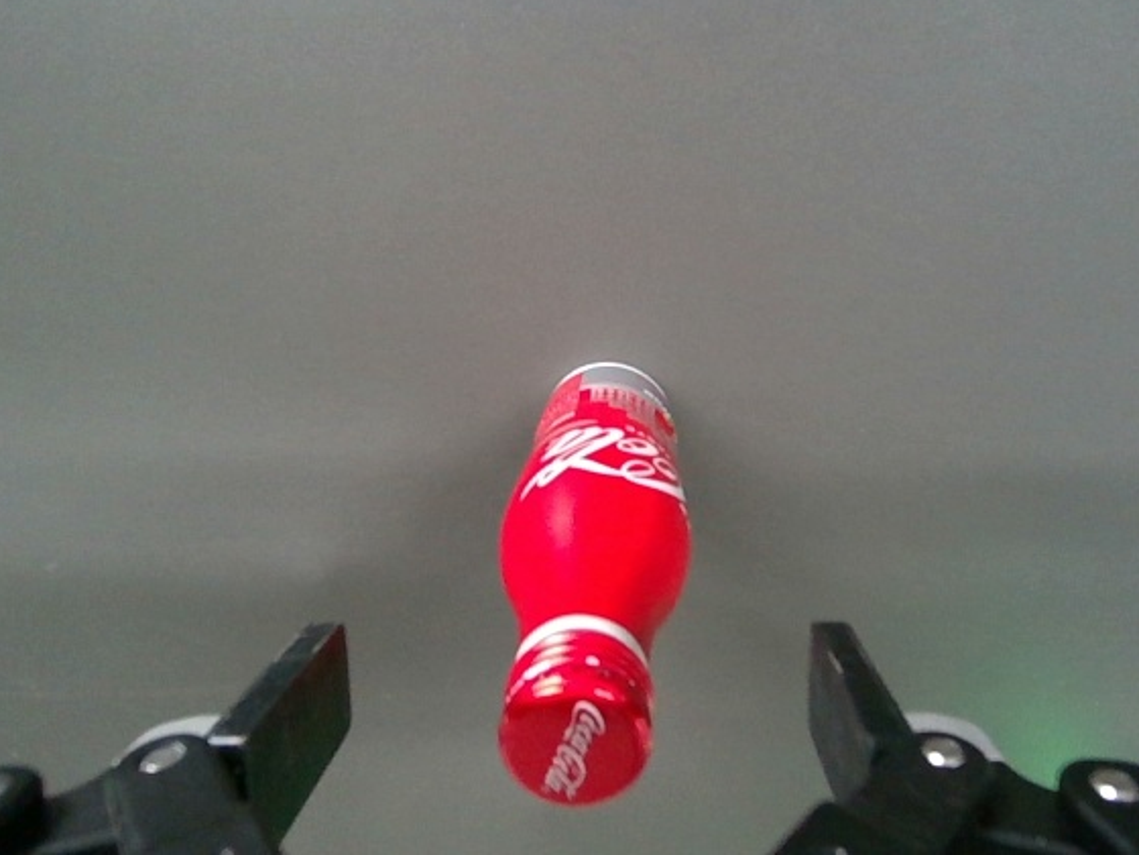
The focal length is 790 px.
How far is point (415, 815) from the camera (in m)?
0.367
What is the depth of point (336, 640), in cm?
13.6
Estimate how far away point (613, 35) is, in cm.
28.2
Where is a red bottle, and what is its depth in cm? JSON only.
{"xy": [594, 528], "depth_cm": 19.2}
